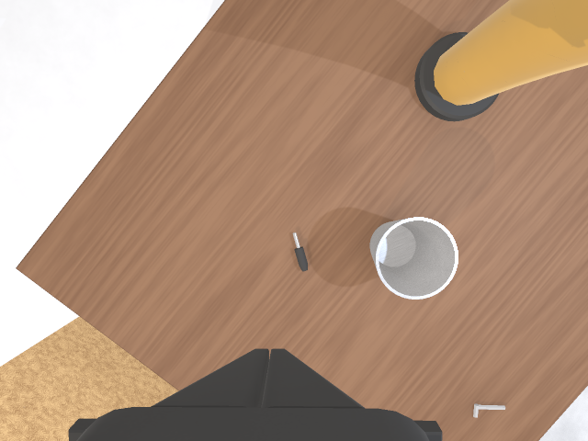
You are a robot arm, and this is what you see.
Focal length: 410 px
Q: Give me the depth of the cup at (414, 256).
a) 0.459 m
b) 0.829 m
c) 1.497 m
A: a
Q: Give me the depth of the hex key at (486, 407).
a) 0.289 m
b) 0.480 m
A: b
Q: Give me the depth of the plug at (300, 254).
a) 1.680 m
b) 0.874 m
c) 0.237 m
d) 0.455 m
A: d
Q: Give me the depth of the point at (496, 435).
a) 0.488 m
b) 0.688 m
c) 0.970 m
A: a
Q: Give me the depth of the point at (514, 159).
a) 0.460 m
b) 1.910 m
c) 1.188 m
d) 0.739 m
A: a
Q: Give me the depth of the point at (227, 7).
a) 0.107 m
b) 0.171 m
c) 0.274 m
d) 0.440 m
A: d
